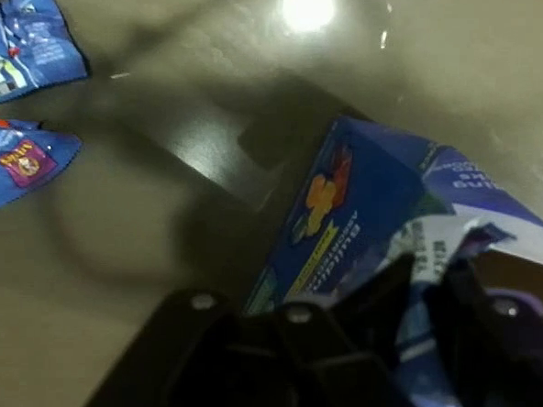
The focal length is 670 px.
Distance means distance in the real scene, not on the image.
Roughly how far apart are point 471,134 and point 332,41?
0.356 ft

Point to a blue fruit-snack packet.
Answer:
(416, 344)

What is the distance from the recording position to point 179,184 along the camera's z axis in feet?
1.442

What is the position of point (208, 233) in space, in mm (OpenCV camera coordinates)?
(-41, 20, 447)

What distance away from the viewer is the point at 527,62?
1.386 feet

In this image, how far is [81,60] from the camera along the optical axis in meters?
0.392

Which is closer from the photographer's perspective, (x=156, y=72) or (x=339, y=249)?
(x=339, y=249)

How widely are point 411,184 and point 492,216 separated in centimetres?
6.9

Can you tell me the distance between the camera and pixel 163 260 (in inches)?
17.74

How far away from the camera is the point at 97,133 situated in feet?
1.419

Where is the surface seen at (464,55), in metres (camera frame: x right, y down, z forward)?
(0.122, -0.094, 0.422)

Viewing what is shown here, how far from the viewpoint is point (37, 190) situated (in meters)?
0.440

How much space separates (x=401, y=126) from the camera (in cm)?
43.2

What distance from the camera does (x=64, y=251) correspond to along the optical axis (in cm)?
44.9

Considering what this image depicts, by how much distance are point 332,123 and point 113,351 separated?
0.215 m

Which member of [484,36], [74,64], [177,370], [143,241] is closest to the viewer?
[177,370]

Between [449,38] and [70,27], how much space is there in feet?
0.769

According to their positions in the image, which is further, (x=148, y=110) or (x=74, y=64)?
(x=148, y=110)
